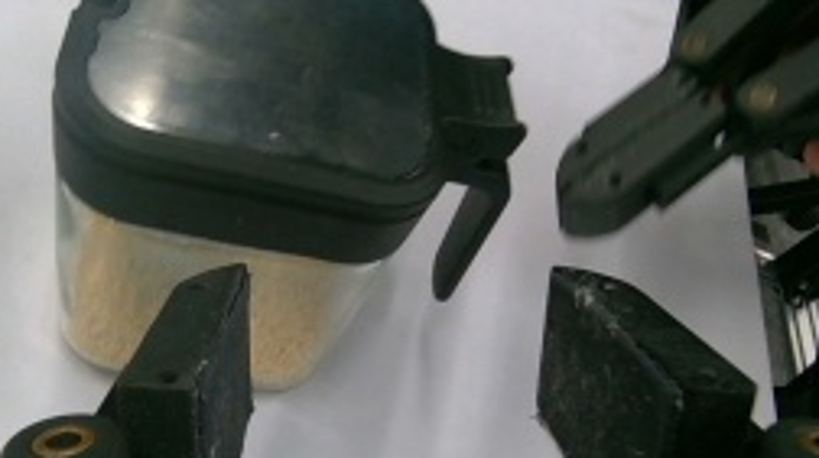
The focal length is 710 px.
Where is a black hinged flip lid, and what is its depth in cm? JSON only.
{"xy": [274, 115], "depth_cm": 13.2}
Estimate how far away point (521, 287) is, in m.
0.245
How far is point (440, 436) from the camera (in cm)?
20.6
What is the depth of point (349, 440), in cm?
19.7
